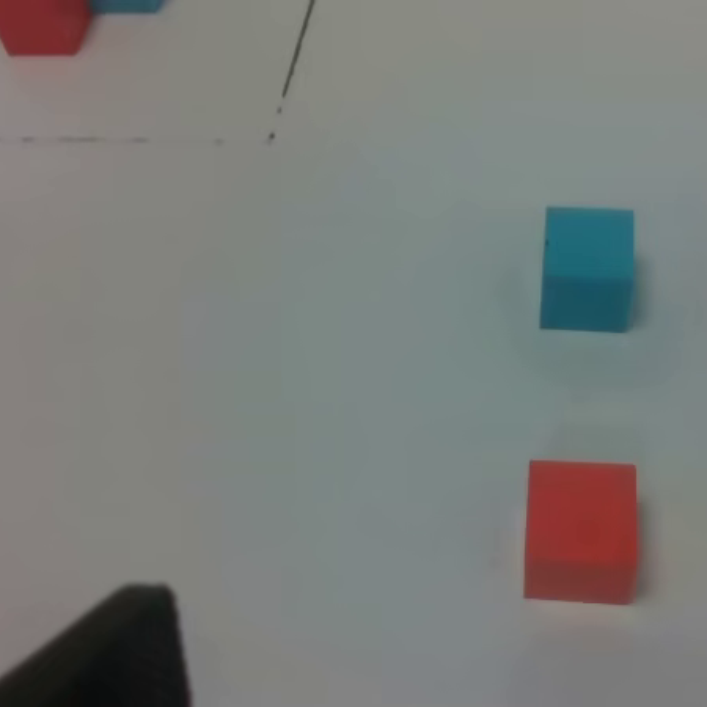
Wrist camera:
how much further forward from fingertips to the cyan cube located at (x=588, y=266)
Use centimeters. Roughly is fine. 30
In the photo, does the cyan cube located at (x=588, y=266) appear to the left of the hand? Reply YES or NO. NO.
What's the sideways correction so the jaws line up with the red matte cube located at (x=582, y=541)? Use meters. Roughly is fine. right by 0.04
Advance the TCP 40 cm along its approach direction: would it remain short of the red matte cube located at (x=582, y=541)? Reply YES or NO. NO.
